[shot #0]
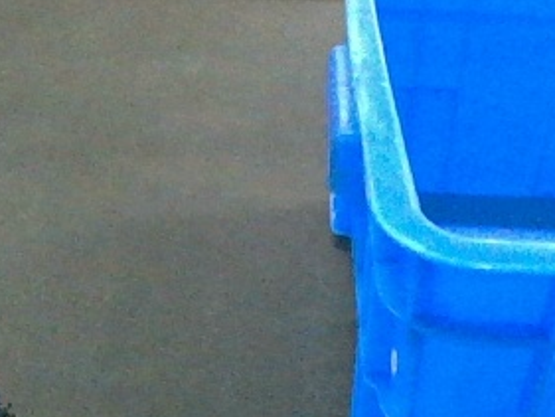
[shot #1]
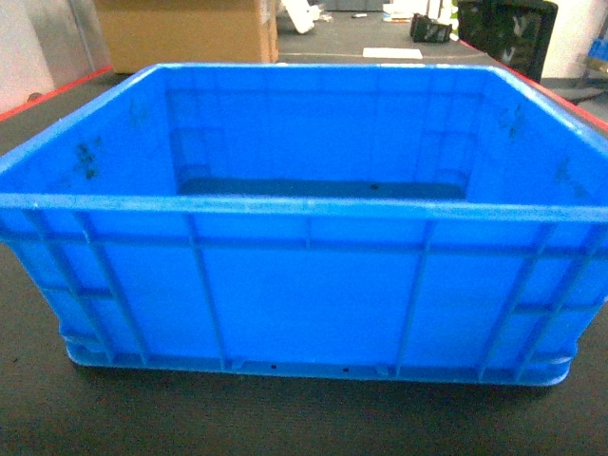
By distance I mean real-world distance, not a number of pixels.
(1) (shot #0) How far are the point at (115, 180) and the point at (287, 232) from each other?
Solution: About 0.149 metres apart.
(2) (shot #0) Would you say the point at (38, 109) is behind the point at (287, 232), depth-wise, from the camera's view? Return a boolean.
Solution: True
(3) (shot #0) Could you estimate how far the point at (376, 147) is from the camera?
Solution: About 0.266 metres from the camera.
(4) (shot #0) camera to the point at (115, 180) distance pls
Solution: Approximately 0.602 metres.
